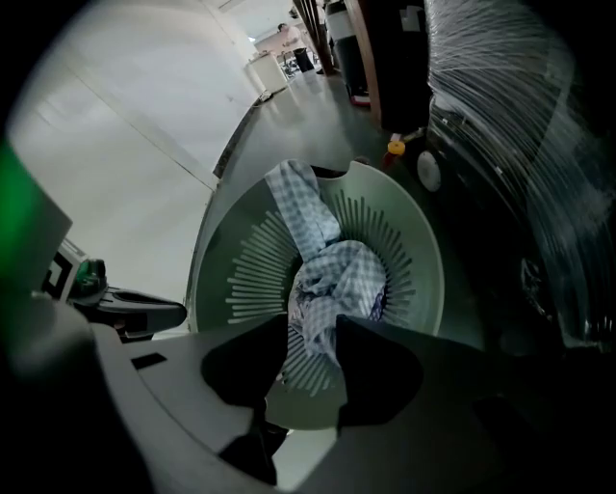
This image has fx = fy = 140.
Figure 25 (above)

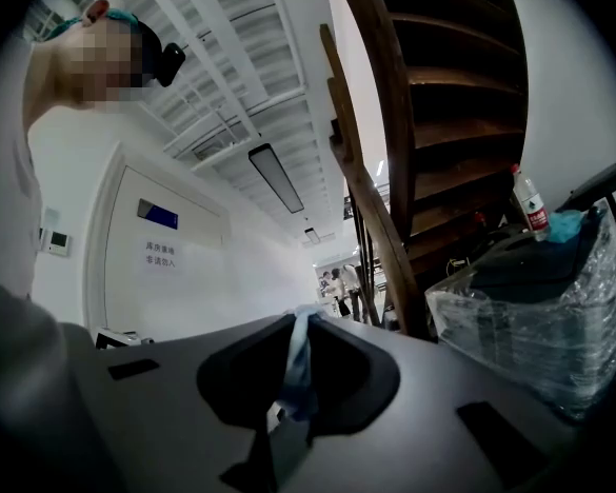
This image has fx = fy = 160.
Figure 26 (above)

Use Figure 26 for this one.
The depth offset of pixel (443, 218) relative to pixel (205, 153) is -31.8 centimeters.
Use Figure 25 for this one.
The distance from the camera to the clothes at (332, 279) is 31.1 centimeters.
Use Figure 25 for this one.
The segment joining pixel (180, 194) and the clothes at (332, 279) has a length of 101.9 centimeters.
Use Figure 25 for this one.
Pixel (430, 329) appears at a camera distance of 9.0 centimeters.
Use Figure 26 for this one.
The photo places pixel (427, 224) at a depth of 89.7 centimeters.
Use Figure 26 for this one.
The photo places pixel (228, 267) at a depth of 127.3 centimeters.
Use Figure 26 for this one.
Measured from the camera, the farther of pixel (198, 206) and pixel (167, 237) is pixel (198, 206).
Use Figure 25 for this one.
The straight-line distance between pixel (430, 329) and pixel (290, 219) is 26.2 centimeters.
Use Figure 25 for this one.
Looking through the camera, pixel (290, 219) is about 27.7 centimeters away.
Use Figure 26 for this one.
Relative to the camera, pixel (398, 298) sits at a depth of 89.8 centimeters.
